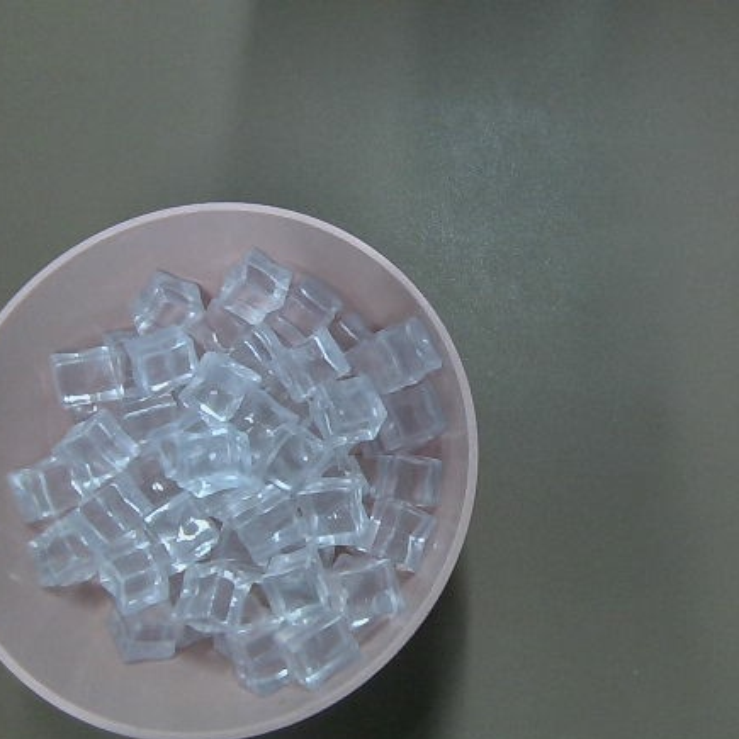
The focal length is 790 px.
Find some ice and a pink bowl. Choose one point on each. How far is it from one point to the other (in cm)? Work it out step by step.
Ice: pixel (172, 301), depth ~ 34.1 cm
Pink bowl: pixel (5, 417), depth ~ 31.5 cm
Difference across the image ~ 7.7 cm
Depth difference = 34.1 - 31.5 = 2.6 cm
Straight-line distance = sqrt(difference across the image**2 + depth difference**2) = sqrt(7.7**2 + 2.6**2) = 8.1 cm
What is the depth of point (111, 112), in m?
0.431
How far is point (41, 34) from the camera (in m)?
0.443
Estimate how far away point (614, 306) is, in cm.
40.0
